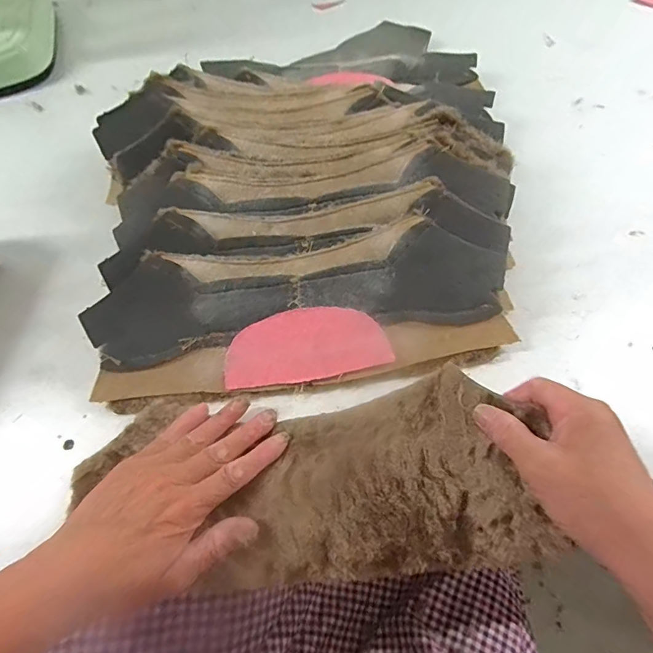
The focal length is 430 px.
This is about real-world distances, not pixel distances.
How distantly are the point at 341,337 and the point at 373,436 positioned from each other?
0.289ft

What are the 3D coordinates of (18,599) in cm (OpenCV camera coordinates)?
(-17.7, 15.6, 24.7)

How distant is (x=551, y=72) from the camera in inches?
22.97

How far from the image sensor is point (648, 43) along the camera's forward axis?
2.028 feet

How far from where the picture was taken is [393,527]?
288mm

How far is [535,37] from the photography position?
63.0 cm

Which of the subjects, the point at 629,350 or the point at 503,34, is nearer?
the point at 629,350

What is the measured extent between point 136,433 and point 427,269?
0.27m

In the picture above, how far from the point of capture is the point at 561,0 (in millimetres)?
675

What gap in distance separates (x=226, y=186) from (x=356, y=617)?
47.7 centimetres

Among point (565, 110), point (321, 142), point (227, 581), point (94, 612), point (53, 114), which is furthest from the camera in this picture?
point (53, 114)

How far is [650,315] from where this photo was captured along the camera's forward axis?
0.39 meters

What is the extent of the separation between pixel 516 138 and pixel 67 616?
609 mm

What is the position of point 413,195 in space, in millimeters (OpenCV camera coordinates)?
(75, -112, 371)

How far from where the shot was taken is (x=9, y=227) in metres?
0.50

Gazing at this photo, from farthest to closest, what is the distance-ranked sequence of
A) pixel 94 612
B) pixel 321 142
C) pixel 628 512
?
pixel 321 142, pixel 94 612, pixel 628 512

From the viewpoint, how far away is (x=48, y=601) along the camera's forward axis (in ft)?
0.81

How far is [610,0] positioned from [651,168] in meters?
0.38

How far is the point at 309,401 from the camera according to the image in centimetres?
36.1

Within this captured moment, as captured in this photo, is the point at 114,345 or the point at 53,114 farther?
the point at 53,114

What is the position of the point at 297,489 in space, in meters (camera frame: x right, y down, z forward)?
(-0.021, 0.115, 0.306)

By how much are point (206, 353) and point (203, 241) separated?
0.311 feet
